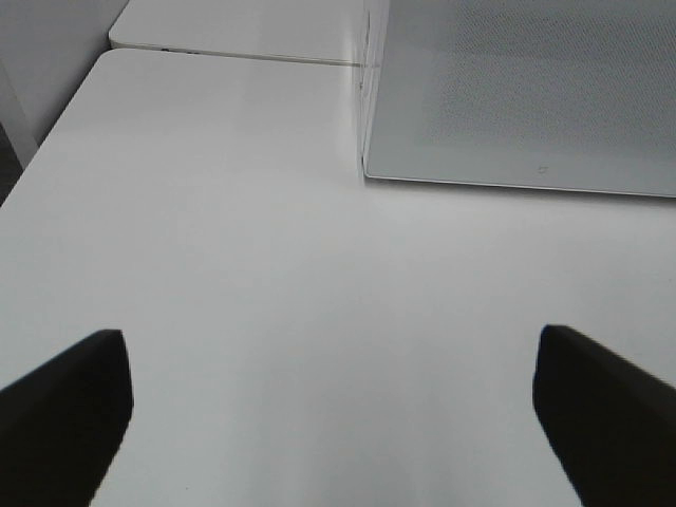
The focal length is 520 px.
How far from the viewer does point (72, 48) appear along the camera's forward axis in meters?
0.628

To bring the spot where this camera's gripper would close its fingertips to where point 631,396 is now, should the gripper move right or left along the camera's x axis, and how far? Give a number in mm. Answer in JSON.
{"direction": "right", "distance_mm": 49}

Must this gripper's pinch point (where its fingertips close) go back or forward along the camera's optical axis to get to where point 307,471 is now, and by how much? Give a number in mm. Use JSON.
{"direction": "forward", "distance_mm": 229}

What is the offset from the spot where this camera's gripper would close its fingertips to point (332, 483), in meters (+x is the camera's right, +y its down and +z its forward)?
(-0.002, 0.135, 0.225)

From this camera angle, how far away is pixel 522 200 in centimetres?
53.8

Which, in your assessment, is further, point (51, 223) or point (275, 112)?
point (275, 112)

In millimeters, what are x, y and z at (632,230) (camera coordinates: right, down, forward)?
(289, 0, 514)

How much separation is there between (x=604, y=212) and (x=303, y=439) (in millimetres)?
374

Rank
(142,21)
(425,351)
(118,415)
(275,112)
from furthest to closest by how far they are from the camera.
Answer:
(142,21), (275,112), (425,351), (118,415)

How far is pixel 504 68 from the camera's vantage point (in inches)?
17.24

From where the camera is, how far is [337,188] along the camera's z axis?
53.9cm

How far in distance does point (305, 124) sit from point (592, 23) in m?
0.310

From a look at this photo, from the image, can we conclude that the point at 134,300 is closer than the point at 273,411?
No

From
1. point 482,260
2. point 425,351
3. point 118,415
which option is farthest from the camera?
point 482,260

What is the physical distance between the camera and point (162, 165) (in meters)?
0.549

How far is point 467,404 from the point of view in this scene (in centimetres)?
38.8

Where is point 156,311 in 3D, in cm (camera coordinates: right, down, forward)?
(-14.6, 6.6, 42.8)

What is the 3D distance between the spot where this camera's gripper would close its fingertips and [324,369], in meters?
0.290

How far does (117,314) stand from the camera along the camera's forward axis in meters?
0.424

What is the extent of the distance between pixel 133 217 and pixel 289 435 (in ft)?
0.851

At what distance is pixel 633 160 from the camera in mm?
502

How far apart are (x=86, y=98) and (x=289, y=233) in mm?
322

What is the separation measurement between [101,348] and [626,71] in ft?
1.529

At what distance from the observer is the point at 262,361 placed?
40.2 cm

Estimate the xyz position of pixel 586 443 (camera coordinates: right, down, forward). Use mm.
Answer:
(48, 41, 102)

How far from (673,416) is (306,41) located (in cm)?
72.3
